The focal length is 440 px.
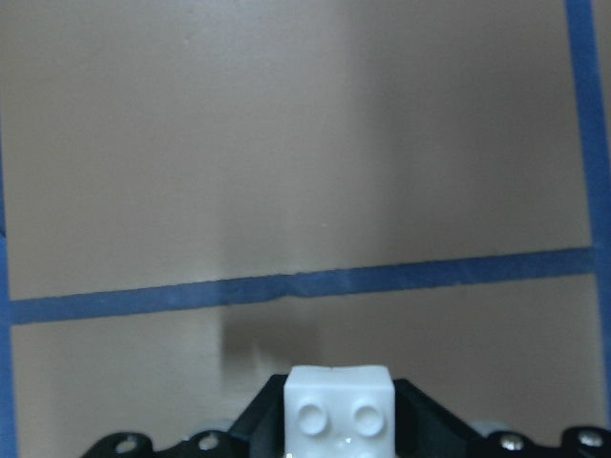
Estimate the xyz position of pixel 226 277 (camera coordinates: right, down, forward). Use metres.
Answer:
(-0.036, 0.020, 0.195)

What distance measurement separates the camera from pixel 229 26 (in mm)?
197

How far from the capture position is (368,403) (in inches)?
5.22

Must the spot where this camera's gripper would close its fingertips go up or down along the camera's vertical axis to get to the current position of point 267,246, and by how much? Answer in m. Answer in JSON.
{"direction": "up", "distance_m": 0.051}

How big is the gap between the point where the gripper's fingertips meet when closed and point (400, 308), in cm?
4.6

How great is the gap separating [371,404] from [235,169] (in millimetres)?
113

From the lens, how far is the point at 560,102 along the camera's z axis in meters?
0.186

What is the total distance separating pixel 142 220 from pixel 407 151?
0.120m

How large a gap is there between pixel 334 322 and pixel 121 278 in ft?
0.316

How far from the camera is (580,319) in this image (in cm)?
18.3

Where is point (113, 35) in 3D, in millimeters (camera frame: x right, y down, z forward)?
(-88, -89, 200)

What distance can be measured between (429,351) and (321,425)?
0.238 ft

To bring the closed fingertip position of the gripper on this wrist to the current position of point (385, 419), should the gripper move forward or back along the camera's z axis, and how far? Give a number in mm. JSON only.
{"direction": "back", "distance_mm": 27}

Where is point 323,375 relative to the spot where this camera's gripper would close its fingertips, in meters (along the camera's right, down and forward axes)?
(-0.008, -0.011, -0.019)

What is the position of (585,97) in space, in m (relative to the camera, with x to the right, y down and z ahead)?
(0.117, -0.056, 0.186)

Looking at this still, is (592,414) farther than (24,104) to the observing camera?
No

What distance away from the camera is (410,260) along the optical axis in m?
0.188

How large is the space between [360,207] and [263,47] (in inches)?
3.25

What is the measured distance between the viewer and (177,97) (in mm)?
198

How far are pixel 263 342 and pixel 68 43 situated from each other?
6.36 inches

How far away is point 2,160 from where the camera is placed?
203mm

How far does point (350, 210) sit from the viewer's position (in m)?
0.191

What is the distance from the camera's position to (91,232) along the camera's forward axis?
0.199 meters
